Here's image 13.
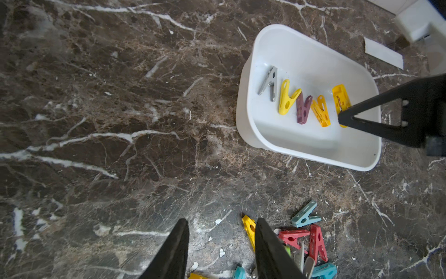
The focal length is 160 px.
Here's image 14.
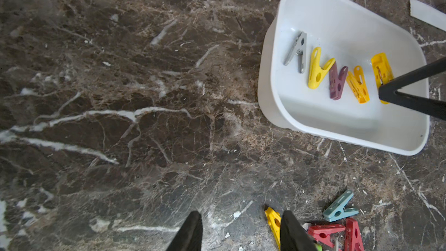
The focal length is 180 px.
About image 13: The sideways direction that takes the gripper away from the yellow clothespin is left.
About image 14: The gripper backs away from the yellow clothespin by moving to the left.
